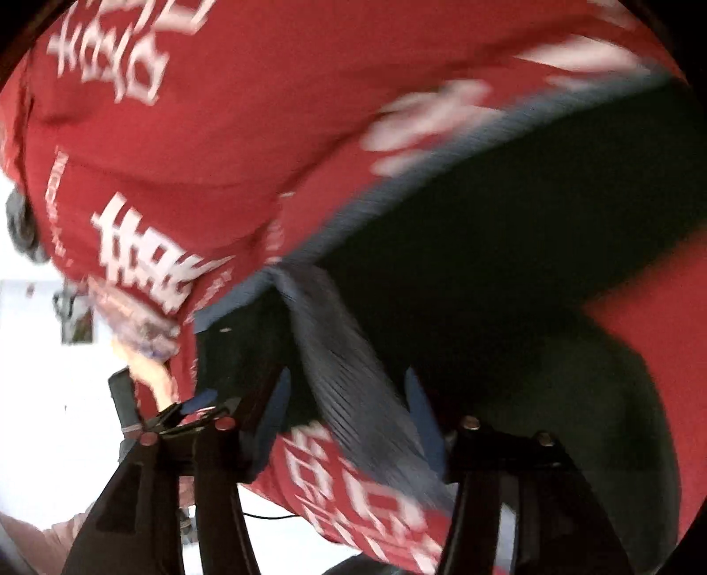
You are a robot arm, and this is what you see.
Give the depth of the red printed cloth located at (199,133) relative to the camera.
Approximately 8.8 in.
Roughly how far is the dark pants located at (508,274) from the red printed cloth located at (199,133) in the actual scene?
Approximately 12.5 in.
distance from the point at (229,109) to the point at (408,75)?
Approximately 6.7 in.
